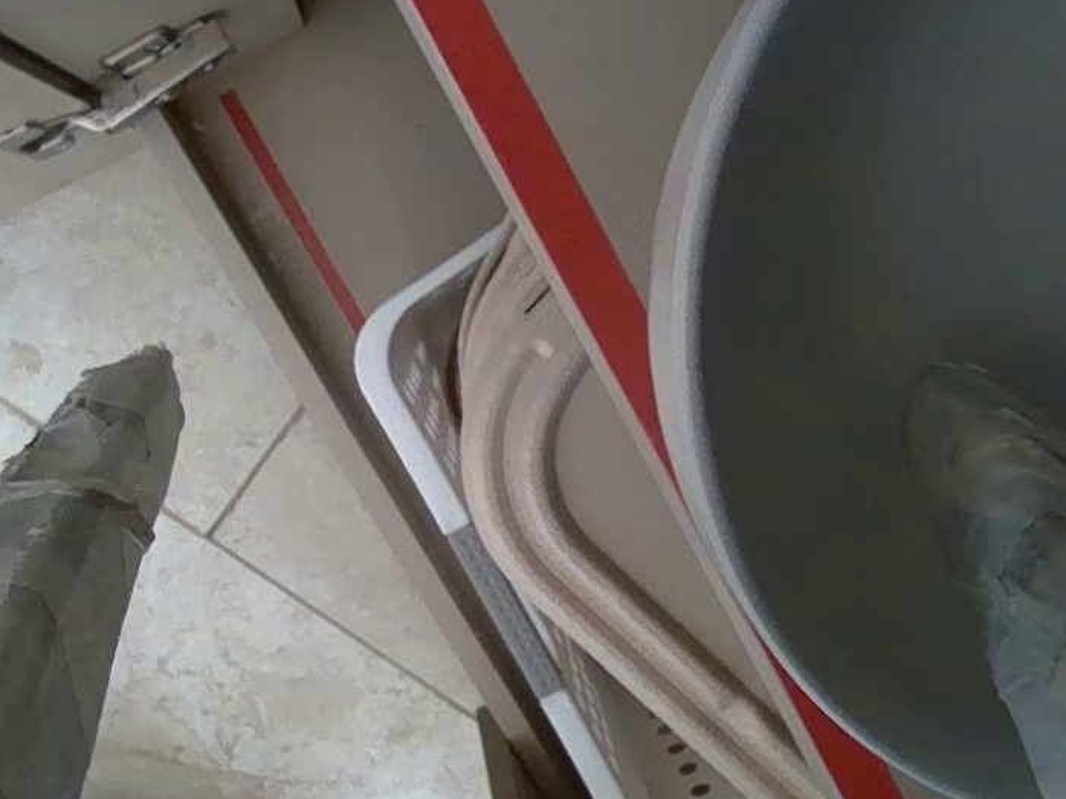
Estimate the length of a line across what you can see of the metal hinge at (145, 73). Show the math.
True span ≈ 11.1 cm
Opposite edges: (15, 152), (220, 28)
Span in the image = √((220 - 15)² + (152 - 28)²) = 240 px
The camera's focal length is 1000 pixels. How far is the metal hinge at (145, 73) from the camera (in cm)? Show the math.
Distance = focal length · true span / span in the image = 1000 · 11.1 / 240 = 46.2 cm
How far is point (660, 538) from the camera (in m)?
0.267
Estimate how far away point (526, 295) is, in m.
0.265
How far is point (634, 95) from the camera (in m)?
0.150
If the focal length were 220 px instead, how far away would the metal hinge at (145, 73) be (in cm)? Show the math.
Distance = focal length · true span / span in the image = 220 · 11.1 / 240 = 10.2 cm
